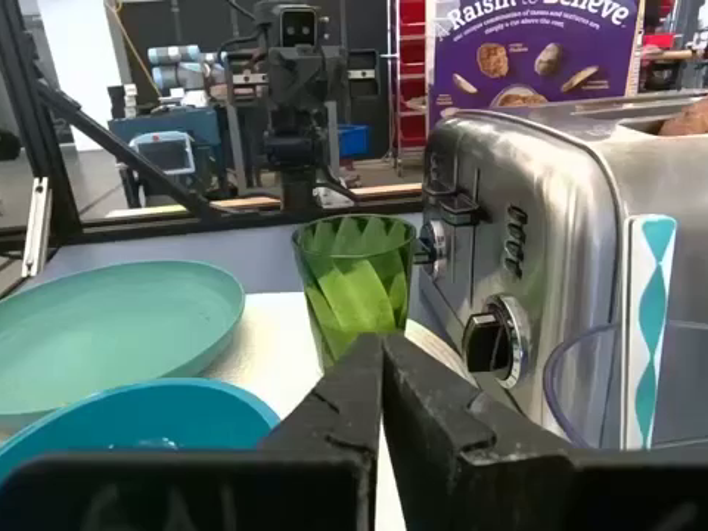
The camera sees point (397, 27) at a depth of 413 cm.
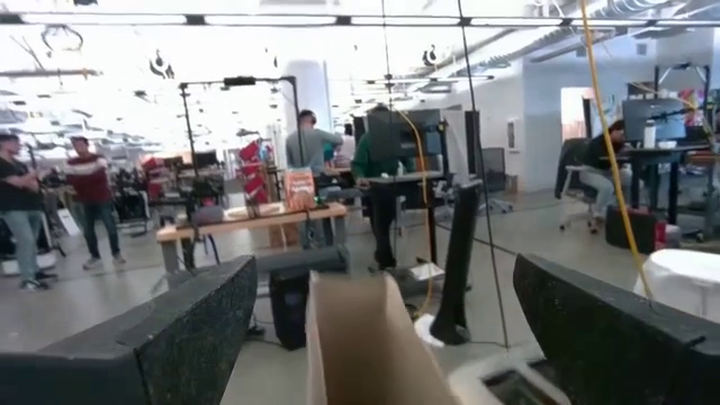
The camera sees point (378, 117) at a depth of 267 cm.
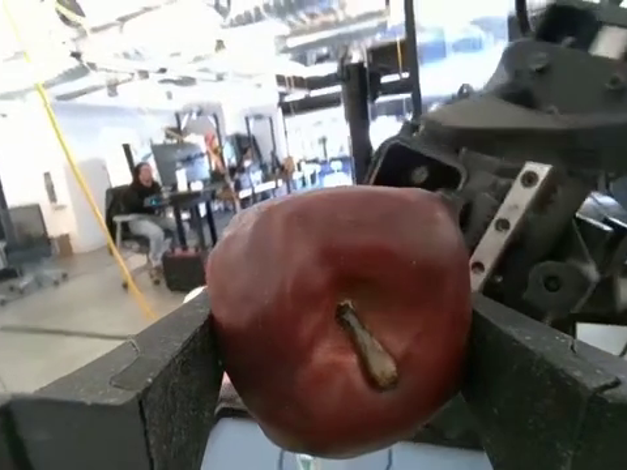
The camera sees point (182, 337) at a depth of 8 cm.
